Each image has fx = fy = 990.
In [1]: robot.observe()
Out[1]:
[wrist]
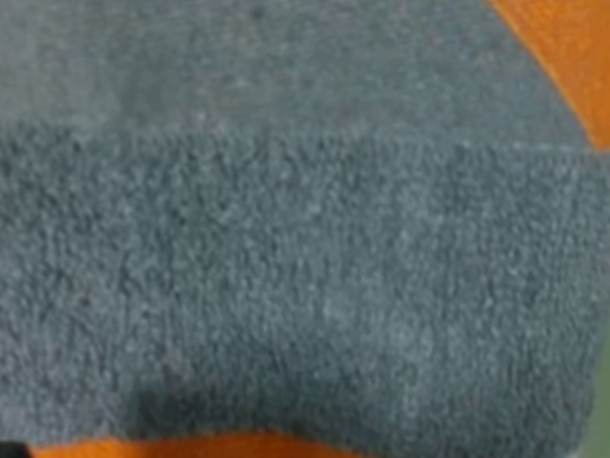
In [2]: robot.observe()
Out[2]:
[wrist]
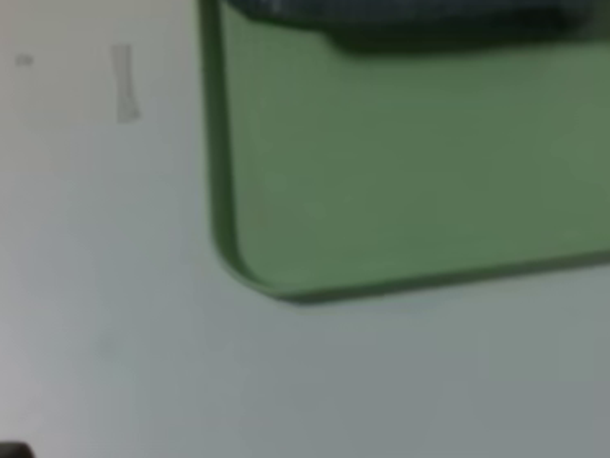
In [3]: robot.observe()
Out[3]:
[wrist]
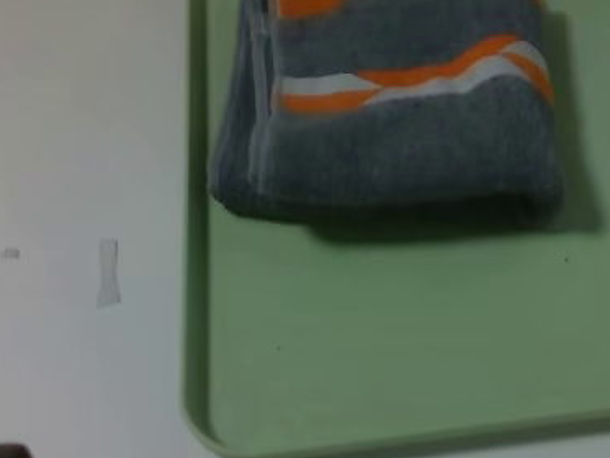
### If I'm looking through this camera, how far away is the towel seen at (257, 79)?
~20.1 in

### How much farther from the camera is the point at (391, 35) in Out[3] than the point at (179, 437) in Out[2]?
3.4 in

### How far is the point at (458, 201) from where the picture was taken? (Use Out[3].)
~19.3 in

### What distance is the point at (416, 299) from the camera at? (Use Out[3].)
~17.9 in

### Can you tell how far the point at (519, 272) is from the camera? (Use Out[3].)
~18.1 in

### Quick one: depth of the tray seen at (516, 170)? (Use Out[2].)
~17.5 in

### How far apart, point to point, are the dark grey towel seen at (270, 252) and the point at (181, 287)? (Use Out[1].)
~0.5 in

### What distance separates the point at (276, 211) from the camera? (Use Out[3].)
~19.0 in

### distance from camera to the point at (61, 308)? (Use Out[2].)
~17.6 in

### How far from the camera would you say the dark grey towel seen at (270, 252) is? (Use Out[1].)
~5.6 in

